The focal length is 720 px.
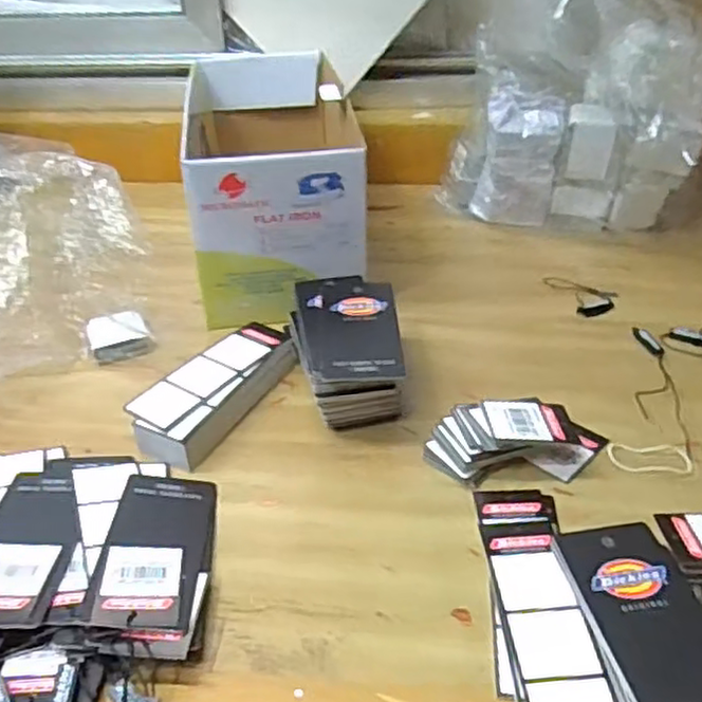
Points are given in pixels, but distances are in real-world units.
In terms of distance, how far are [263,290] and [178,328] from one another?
80 millimetres

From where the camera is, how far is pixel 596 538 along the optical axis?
35.5cm

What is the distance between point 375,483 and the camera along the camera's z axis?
42.0cm

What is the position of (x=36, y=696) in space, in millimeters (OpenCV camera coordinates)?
(-133, 146, 306)

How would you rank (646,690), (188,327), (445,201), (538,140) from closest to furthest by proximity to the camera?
(646,690) < (188,327) < (538,140) < (445,201)

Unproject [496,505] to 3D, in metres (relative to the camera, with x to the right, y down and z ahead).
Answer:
(0.079, 0.084, 0.392)

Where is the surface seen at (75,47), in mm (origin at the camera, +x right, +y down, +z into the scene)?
(-289, -319, 759)

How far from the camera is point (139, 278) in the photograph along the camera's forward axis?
0.51 meters

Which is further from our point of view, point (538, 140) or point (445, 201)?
point (445, 201)

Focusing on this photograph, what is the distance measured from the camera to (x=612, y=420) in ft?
1.51

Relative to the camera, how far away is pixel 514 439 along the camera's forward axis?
0.40 meters

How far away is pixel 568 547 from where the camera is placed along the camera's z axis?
1.139 ft

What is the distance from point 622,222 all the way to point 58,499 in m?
0.53

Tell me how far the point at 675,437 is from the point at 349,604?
230 millimetres

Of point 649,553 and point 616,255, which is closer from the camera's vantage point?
point 649,553

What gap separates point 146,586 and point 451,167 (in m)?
0.51

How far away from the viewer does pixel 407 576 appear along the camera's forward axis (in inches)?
14.39

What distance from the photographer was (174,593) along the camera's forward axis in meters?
0.34

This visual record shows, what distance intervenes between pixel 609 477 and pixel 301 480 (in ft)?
0.58

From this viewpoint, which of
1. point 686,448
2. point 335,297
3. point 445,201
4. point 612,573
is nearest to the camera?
point 612,573

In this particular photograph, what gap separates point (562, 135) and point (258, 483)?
15.93 inches

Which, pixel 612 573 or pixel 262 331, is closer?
pixel 612 573

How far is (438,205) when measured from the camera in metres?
0.71
